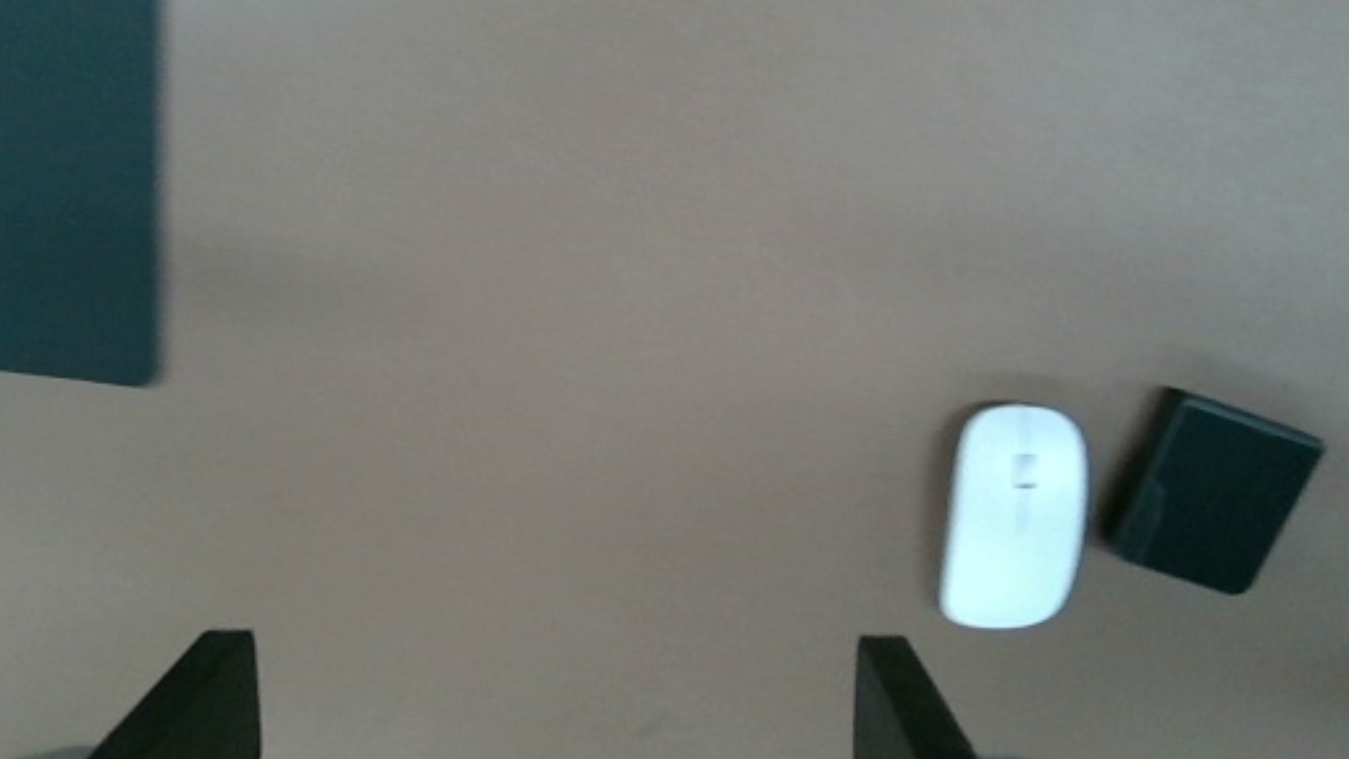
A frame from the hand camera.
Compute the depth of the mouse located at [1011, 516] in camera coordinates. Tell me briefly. The mouse located at [1011, 516] lies at roughly 18.1 inches from the camera.
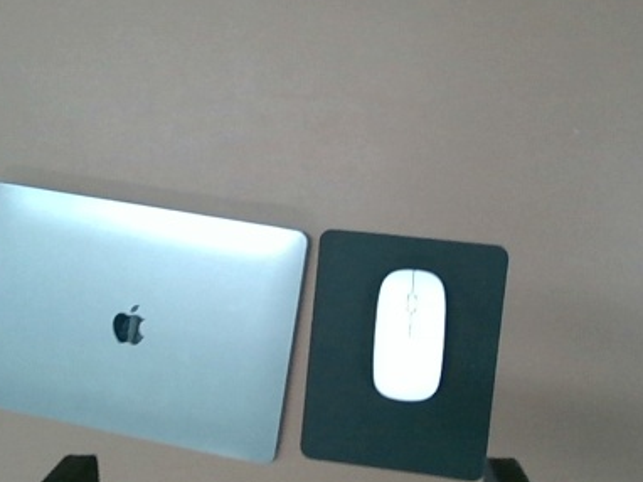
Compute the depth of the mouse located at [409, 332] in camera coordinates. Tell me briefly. The mouse located at [409, 332] lies at roughly 21.7 inches from the camera.
